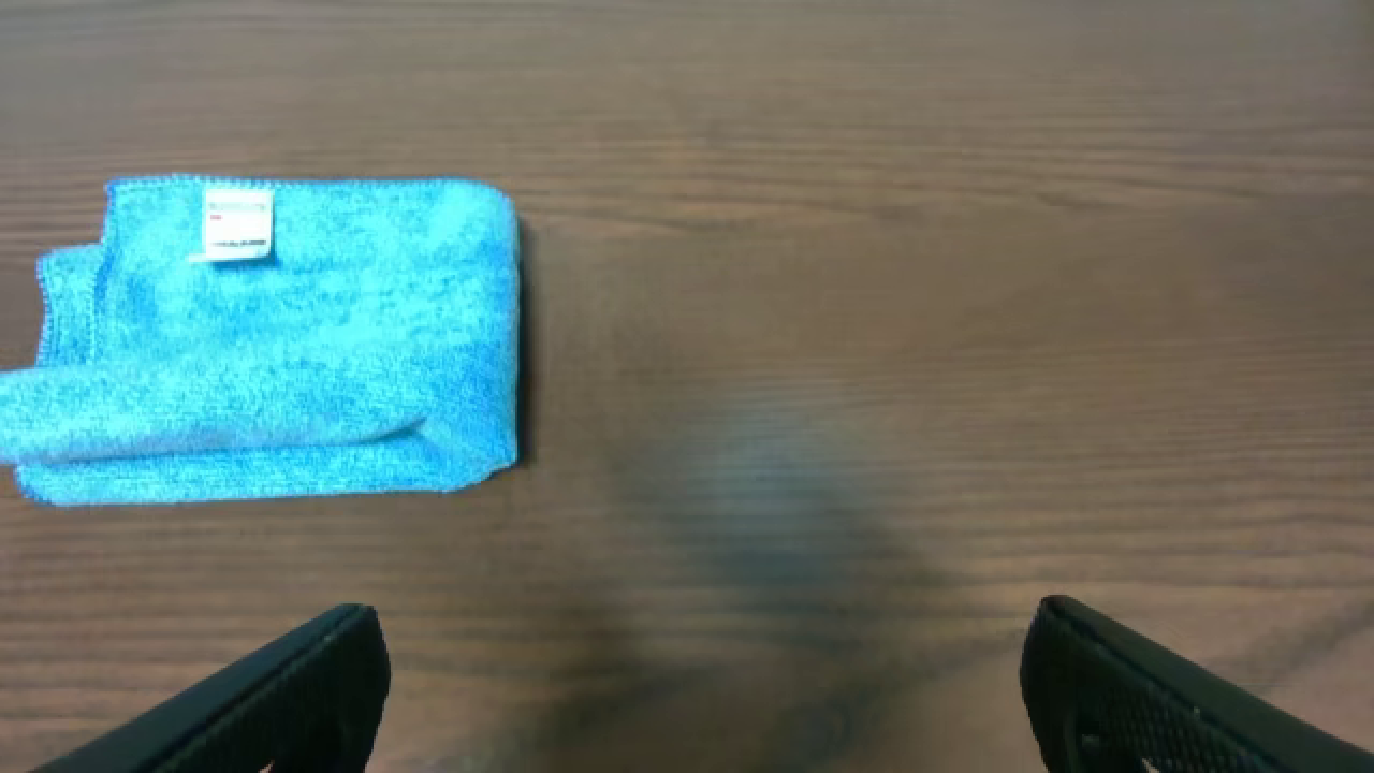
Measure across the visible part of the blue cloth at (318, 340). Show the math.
Real size ≈ 16.2 cm
Endpoints: (44, 340), (516, 340)
Size in the image = 516 - 44 = 472 px
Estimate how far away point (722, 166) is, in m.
0.331
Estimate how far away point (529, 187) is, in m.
0.320
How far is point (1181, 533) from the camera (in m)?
0.222
